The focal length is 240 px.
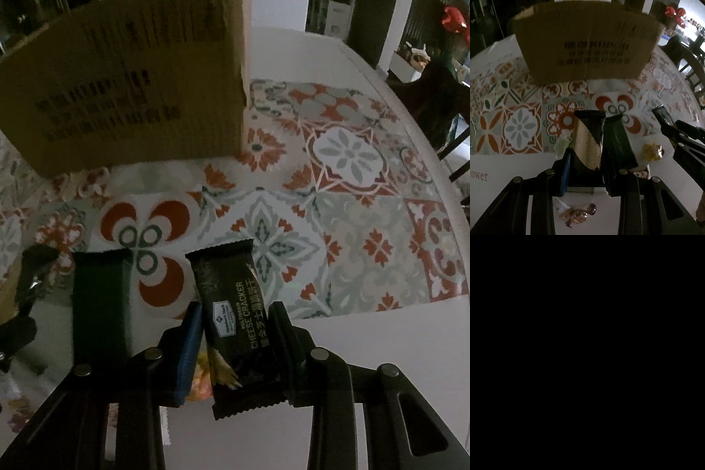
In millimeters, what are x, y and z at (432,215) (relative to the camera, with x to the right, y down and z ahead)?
(189, -21, 174)

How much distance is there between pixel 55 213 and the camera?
0.184 metres

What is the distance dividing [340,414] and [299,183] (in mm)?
168

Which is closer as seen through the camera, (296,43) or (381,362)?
(381,362)

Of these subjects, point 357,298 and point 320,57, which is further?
point 320,57

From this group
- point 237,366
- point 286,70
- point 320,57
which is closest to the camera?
point 237,366

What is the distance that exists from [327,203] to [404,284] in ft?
0.292

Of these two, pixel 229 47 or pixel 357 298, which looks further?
pixel 357 298

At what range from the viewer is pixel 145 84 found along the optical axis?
12.6cm

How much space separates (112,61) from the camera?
106 mm

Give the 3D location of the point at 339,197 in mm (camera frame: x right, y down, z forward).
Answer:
(85, -30, 182)

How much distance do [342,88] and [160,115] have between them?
25.4 centimetres

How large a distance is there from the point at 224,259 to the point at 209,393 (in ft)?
0.248

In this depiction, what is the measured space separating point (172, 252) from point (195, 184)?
0.060 metres

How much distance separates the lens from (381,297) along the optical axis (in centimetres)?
14.5

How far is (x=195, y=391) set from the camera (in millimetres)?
110

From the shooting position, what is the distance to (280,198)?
0.596ft

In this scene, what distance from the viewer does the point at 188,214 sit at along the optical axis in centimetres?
17.7

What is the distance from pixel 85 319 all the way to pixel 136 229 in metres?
0.077

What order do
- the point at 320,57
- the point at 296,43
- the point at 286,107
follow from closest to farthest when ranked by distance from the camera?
the point at 286,107, the point at 320,57, the point at 296,43

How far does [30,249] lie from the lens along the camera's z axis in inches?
4.57

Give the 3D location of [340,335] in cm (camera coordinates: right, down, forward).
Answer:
(6.8, 6.4, 13.6)

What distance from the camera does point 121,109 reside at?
144 mm
